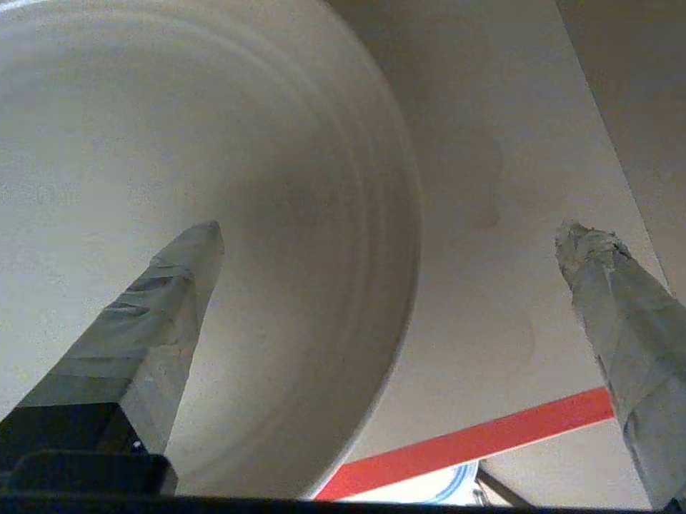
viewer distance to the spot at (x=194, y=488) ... 13.7 cm.
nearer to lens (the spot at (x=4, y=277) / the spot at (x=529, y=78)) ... The spot at (x=4, y=277).
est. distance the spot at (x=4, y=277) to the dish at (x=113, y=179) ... 4.7 cm.
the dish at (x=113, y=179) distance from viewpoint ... 16.3 cm.
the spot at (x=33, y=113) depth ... 16.5 cm.
